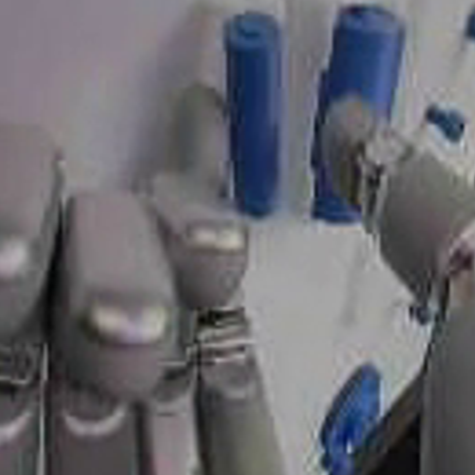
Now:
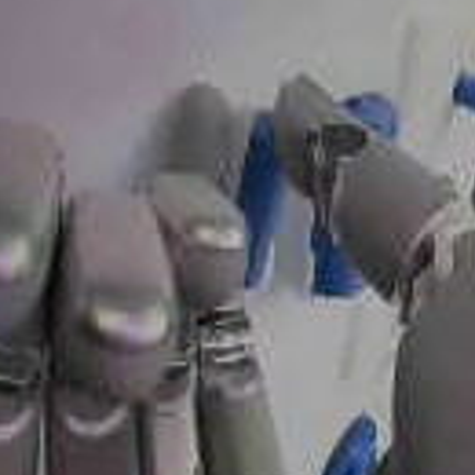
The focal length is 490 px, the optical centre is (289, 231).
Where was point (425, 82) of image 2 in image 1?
[438, 10]
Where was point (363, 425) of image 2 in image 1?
[366, 375]
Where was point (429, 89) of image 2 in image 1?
[441, 18]
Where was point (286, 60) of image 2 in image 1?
out of view
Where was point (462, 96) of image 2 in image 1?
out of view
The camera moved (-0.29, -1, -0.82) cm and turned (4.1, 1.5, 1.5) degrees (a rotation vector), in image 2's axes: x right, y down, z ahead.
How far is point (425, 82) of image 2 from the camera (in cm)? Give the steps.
In image 1: (438, 10)
Lens distortion: too large to triangulate
Estimated depth: about 23.0 cm
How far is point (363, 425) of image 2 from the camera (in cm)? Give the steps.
In image 1: (366, 375)
Lens distortion: too large to triangulate
Estimated depth: about 33.7 cm
